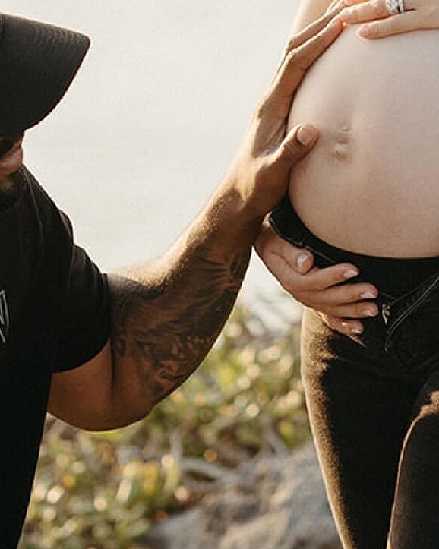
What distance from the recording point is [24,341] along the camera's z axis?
2.81m

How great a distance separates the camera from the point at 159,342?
2954 millimetres

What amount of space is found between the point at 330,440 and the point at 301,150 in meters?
0.44

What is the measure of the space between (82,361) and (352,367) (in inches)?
19.8

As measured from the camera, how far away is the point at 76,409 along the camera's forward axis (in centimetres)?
301

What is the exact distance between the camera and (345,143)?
2.69 metres

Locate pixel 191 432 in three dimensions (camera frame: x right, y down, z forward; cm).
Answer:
(-9, 49, 554)

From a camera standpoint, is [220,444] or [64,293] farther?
[220,444]

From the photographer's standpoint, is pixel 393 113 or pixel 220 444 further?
pixel 220 444

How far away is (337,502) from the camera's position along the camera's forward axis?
2.78 meters

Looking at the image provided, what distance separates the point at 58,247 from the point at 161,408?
2.69m

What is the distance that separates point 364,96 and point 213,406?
296cm

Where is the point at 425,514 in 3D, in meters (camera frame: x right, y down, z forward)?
(0.29, 0.33, 2.51)

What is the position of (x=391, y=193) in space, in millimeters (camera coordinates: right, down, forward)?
(251, -119, 2630)

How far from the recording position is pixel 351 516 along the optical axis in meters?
2.76

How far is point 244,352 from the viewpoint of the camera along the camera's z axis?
5911 mm

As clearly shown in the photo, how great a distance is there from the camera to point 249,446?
5451mm

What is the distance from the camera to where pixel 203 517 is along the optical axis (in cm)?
505

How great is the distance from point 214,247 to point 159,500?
246 cm

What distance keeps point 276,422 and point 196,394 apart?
0.29 m
